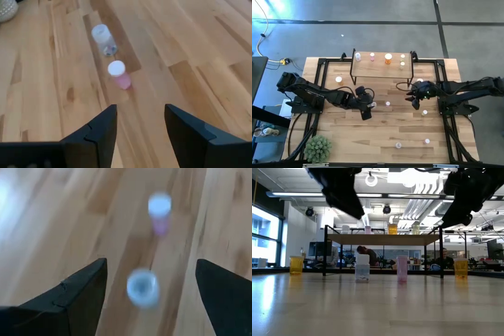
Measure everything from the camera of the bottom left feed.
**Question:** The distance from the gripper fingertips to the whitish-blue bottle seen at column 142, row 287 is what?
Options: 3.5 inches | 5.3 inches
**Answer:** 3.5 inches

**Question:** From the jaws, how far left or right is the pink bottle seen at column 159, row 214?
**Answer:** Right: 0.5 inches

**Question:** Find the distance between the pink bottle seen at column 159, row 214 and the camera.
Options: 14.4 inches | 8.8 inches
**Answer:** 8.8 inches

